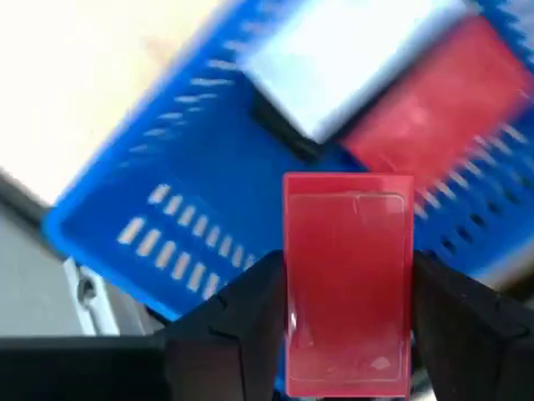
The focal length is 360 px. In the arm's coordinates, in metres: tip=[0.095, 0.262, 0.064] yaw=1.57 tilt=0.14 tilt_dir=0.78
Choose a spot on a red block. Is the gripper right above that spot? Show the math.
Red block: at (348, 280)
Where the gripper would land: (343, 264)
Error right in the picture ≈ -0.001 m
Error up in the picture ≈ 0.002 m
Picture right, in the arm's axes = (cos(yaw), sin(yaw)) = (cos(1.57), sin(1.57)) = (0.001, 1.000)
Picture up, in the arm's axes = (-sin(yaw), cos(yaw)) = (-1.000, 0.001)
Move = error right * picture right + error up * picture up = -0.001 * (0.001, 1.000) + 0.002 * (-1.000, 0.001) = (-0.002, -0.001) m
Goal = tip + move = (0.095, 0.262) + (-0.002, -0.001) = (0.093, 0.261) m
Length of the move = sqrt((-0.002)^2 + (-0.001)^2) = 0.002 m
Lined up (within 0.02 m)? 0.002 < 0.02, so yes
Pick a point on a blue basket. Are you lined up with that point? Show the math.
Blue basket: at (175, 224)
Where the gripper would land: (343, 264)
Error right in the picture ≈ -0.062 m
Error up in the picture ≈ -0.009 m (measured parallel to the ground, though from here the point appears above the landing spot)
Picture right, in the arm's axes = (cos(yaw), sin(yaw)) = (cos(1.57), sin(1.57)) = (0.001, 1.000)
Picture up, in the arm's axes = (-sin(yaw), cos(yaw)) = (-1.000, 0.001)
Move = error right * picture right + error up * picture up = -0.062 * (0.001, 1.000) + (-0.009) * (-1.000, 0.001) = (0.009, -0.062) m
Goal = tip + move = (0.095, 0.262) + (0.009, -0.062) = (0.104, 0.200) m
Length of the move = sqrt(0.009^2 + (-0.062)^2) = 0.063 m
Lined up (within 0.02 m)? 0.063 >= 0.02, so no
